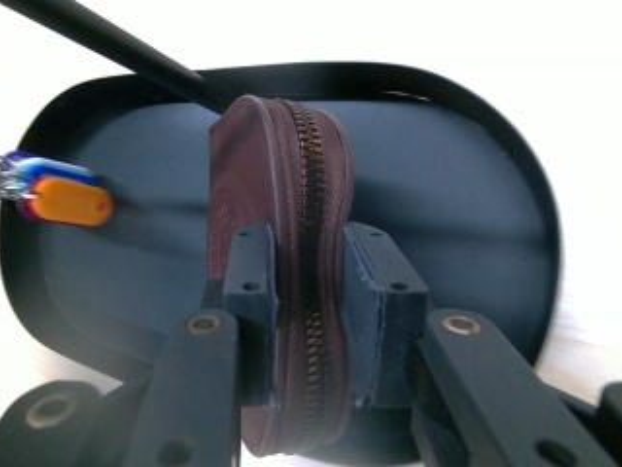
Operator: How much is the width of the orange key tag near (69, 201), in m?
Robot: around 0.022 m
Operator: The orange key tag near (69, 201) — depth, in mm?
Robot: around 227 mm
